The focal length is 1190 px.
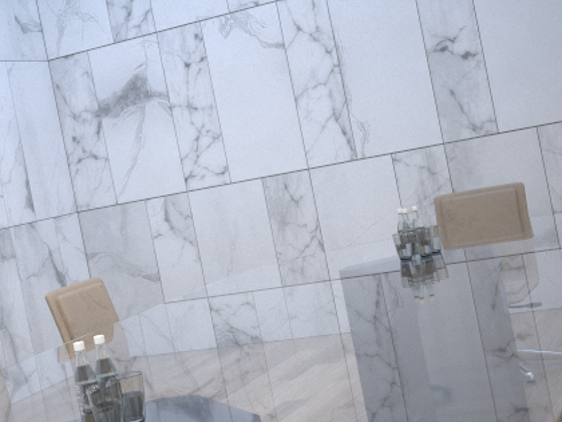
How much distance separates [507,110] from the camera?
8.24m

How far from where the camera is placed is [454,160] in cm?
840

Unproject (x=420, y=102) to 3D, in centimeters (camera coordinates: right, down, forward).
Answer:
(96, -76, 843)

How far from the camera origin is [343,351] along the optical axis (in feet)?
10.7

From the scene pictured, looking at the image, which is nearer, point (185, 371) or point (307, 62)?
point (185, 371)

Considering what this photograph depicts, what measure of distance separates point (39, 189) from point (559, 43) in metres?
3.91

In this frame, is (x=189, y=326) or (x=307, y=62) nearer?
(x=189, y=326)

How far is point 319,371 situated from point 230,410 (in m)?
0.36

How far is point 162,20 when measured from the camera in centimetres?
905

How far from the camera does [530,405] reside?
7.63 ft

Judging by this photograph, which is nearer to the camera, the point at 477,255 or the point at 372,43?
the point at 477,255

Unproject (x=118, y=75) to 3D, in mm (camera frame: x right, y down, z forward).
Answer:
(-1274, -1063, 9235)

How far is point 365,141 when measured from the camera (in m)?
8.61

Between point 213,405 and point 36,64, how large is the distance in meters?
6.87

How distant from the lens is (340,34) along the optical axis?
28.2ft

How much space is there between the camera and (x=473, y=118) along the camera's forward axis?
328 inches

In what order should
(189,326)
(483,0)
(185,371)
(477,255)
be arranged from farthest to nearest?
1. (483,0)
2. (477,255)
3. (189,326)
4. (185,371)

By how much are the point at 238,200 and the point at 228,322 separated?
186 inches

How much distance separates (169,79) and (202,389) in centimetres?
622

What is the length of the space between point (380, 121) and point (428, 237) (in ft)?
11.1

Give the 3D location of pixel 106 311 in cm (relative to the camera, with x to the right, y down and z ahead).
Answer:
(-80, 46, 541)

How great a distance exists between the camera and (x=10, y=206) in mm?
8615

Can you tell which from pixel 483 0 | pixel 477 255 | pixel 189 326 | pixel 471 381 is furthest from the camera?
pixel 483 0
